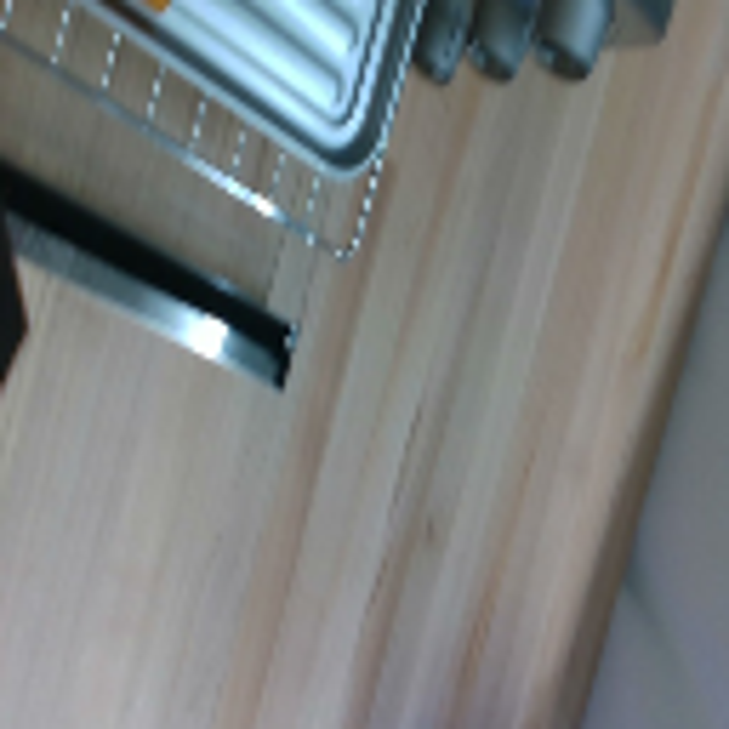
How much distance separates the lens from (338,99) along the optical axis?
381 mm

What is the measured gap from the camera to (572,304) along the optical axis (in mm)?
595

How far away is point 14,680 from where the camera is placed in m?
0.445

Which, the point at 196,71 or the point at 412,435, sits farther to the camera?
the point at 412,435

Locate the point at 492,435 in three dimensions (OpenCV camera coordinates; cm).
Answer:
(10.5, 4.5, 57.9)

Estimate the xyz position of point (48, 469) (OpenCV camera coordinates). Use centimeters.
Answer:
(-19.3, 4.9, 43.1)

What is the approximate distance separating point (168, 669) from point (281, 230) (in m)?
0.239

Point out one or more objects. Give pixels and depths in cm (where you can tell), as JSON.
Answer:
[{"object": "pan", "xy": [270, 71], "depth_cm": 36.3}, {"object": "bread", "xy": [156, 8]}]

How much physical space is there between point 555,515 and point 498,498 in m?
0.065

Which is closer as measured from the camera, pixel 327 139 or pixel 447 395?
pixel 327 139

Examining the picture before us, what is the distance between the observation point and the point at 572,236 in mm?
585

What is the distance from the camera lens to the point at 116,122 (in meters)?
0.414

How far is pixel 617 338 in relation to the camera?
0.622 m

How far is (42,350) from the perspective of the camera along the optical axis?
418 mm

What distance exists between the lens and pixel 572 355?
0.603 m

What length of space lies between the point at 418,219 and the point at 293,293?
10.6 cm

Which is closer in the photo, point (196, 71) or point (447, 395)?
point (196, 71)

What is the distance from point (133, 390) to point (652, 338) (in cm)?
44.8
